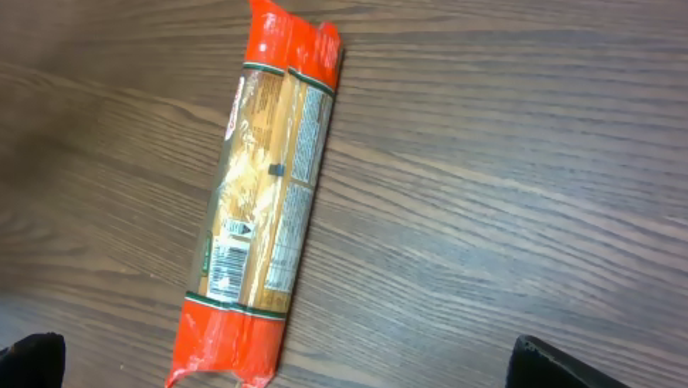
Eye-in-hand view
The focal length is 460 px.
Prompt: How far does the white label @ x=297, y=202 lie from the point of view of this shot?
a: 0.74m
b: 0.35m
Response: b

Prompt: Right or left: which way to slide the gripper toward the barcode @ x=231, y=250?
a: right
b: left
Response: b

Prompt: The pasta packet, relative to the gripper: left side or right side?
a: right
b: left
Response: b

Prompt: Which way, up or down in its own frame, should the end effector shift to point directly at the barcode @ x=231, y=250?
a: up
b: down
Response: b

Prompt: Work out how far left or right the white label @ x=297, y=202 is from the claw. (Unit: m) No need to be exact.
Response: Right 0.01m.

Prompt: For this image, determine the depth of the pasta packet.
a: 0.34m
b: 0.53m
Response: a

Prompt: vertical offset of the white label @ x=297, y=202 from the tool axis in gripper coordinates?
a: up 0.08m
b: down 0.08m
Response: b

